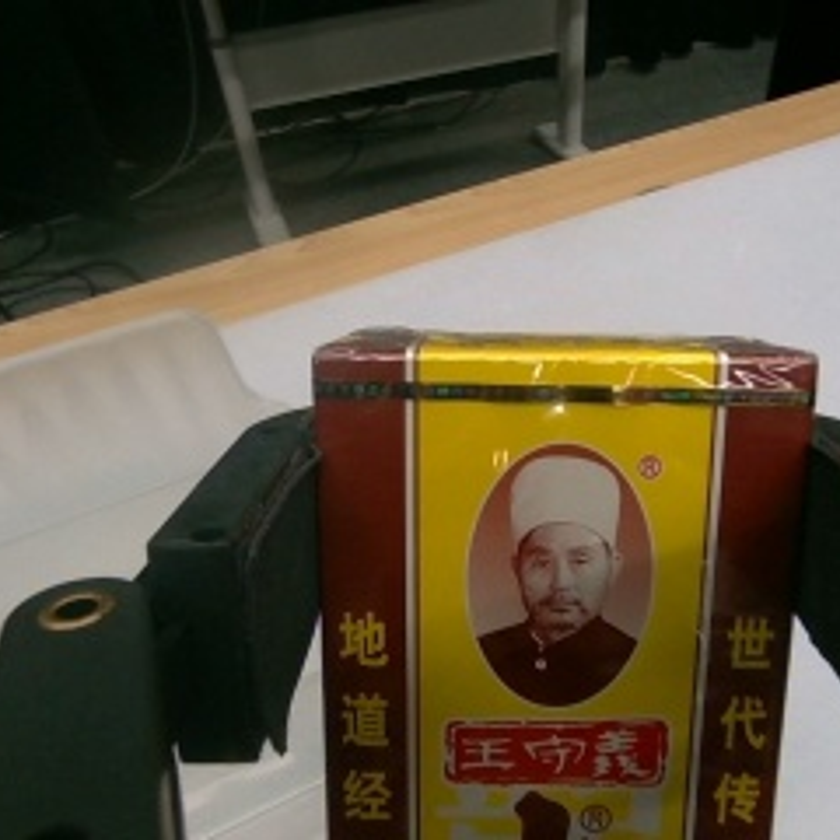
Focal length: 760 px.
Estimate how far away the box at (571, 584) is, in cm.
8.6
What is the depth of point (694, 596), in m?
0.086
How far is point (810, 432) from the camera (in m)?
0.084
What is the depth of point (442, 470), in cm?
8.4
